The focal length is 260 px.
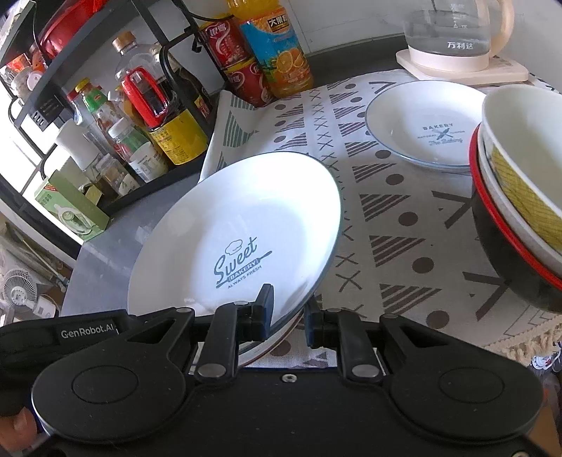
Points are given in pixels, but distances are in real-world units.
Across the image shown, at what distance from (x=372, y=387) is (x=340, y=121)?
1.101 feet

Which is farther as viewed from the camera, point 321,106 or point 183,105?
point 321,106

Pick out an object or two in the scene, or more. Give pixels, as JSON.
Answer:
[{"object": "kettle", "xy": [453, 32]}]

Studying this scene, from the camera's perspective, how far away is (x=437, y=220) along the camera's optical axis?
199 mm

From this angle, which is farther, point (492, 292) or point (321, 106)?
point (321, 106)

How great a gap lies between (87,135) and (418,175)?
0.552 meters

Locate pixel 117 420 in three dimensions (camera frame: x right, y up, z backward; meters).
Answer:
(-0.034, -0.037, -0.033)

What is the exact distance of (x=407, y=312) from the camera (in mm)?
170

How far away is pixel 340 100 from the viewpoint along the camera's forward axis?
356 mm

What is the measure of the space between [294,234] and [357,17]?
45.9cm

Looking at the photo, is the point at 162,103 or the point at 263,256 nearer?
the point at 263,256

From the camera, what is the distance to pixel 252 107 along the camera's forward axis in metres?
0.417

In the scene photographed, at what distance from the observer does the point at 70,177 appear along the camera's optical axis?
0.384m

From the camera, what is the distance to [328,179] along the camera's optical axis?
162 millimetres

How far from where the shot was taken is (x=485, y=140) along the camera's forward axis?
0.108m

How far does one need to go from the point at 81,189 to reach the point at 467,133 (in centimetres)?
68.4

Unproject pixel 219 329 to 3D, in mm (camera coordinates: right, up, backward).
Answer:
(-22, -31, -78)

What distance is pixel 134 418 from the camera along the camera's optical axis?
0.035 meters
